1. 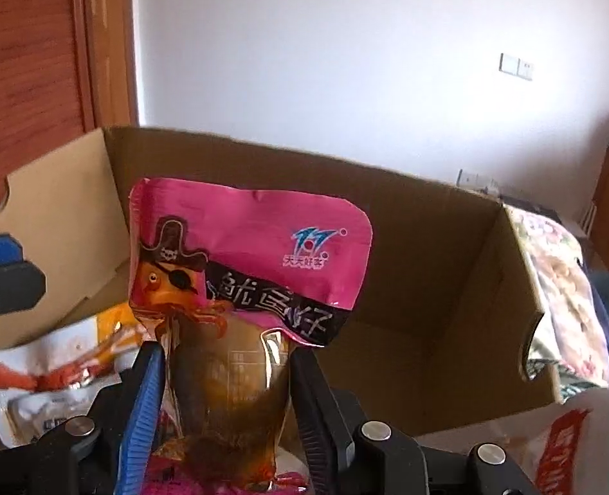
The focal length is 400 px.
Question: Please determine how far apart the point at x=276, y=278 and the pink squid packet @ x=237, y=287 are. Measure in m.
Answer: approx. 0.011 meters

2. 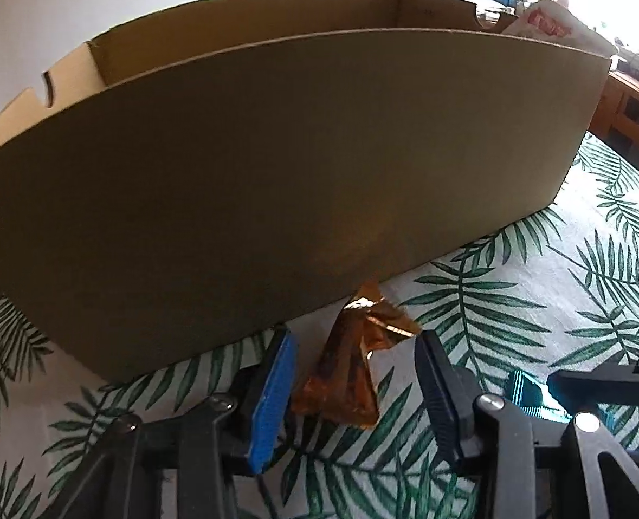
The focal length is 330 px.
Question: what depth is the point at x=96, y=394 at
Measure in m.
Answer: approx. 0.130 meters

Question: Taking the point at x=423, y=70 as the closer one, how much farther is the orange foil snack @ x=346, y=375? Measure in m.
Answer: approx. 0.039 meters

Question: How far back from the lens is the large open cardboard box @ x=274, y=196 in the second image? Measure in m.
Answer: approx. 0.096 meters

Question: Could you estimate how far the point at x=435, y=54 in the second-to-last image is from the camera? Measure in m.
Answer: approx. 1.567 meters

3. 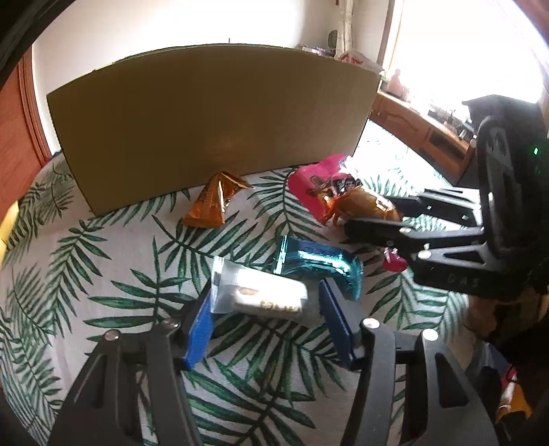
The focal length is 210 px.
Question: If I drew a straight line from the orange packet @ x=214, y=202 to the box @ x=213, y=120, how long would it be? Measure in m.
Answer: approx. 0.063 meters

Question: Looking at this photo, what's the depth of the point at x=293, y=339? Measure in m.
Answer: approx. 0.110 meters

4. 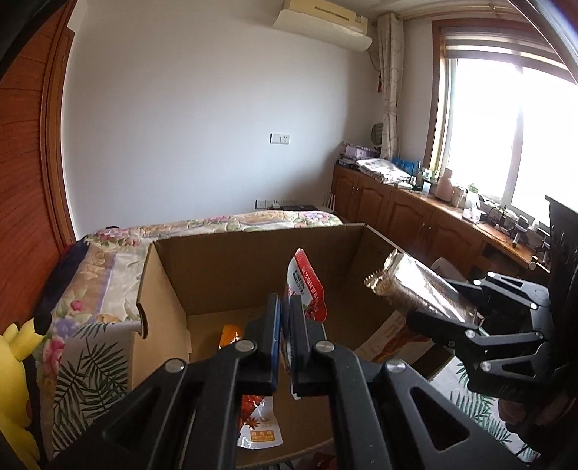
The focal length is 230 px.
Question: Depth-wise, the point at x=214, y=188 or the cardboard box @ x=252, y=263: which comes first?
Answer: the cardboard box @ x=252, y=263

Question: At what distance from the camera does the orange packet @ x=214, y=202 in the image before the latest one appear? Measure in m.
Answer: approx. 0.148 meters

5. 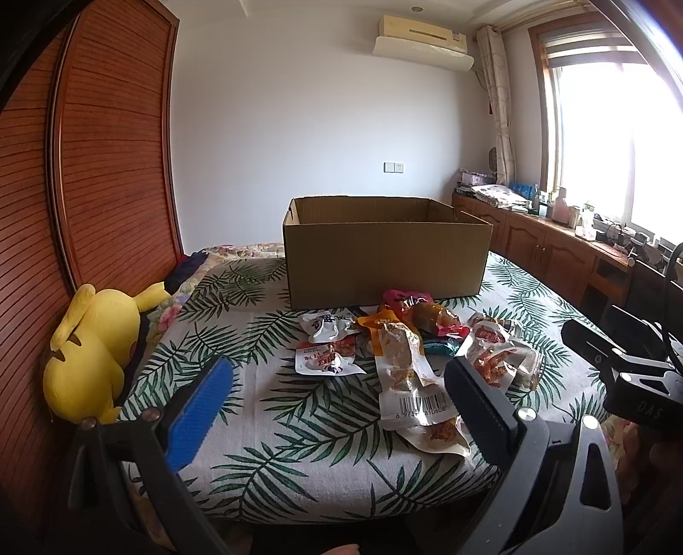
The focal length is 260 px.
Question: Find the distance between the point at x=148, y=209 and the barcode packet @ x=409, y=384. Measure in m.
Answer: approx. 1.150 meters

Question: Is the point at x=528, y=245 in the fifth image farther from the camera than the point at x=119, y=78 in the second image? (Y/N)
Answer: Y

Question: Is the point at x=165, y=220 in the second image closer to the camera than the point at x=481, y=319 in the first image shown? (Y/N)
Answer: Y

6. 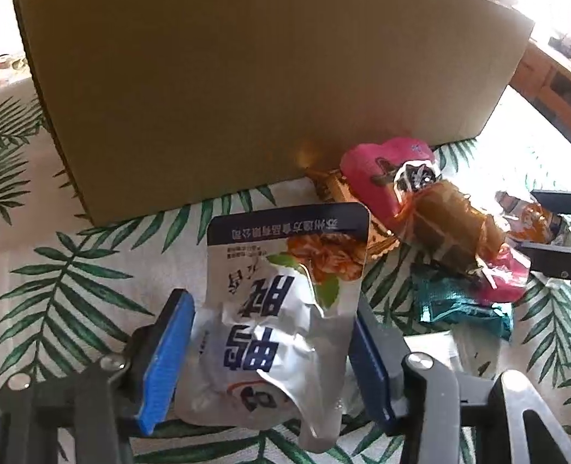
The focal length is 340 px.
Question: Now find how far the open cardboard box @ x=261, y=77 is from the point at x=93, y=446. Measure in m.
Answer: approx. 0.129 meters

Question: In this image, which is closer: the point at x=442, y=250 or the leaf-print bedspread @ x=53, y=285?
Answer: the leaf-print bedspread @ x=53, y=285

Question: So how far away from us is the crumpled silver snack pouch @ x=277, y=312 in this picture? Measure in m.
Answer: approx. 0.102 meters

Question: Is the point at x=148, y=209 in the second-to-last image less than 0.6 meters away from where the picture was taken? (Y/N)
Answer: N

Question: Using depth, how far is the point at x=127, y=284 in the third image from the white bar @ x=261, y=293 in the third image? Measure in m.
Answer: approx. 0.092 meters

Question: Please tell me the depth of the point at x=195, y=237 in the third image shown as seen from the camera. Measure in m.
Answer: approx. 0.147 meters

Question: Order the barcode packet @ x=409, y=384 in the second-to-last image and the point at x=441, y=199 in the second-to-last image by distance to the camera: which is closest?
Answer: the barcode packet @ x=409, y=384 in the second-to-last image

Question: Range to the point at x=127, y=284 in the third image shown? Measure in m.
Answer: approx. 0.114 meters

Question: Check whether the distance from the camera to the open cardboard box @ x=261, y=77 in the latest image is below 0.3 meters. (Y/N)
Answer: Y

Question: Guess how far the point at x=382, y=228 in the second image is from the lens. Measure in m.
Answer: approx. 0.131 meters

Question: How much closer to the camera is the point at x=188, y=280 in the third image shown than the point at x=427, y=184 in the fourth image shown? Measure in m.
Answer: 1.350 meters

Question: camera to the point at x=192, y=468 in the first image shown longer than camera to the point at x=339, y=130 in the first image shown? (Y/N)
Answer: N

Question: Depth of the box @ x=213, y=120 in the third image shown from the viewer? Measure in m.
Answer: approx. 0.139 meters

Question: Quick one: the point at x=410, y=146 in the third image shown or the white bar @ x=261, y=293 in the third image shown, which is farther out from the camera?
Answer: the point at x=410, y=146 in the third image shown

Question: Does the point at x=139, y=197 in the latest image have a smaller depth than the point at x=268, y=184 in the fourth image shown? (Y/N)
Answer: Y

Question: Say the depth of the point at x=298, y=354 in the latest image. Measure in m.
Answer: approx. 0.095 meters

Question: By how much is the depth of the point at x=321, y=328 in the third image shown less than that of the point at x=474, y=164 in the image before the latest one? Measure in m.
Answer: 1.936 meters

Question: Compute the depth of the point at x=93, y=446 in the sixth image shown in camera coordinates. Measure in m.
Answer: approx. 0.048 meters

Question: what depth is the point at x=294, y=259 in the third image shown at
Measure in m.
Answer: approx. 0.133 meters

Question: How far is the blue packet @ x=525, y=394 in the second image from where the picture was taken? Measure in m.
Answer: approx. 0.118 meters

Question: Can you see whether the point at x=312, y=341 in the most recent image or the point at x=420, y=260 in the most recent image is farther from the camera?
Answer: the point at x=420, y=260 in the most recent image

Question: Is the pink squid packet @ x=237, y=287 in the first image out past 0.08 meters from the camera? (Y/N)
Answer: Y

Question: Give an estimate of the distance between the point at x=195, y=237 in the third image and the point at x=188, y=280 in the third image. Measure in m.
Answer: approx. 0.035 meters

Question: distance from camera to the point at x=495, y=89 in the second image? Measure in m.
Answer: approx. 0.096 meters

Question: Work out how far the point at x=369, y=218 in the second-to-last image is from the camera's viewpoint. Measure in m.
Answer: approx. 0.543 meters

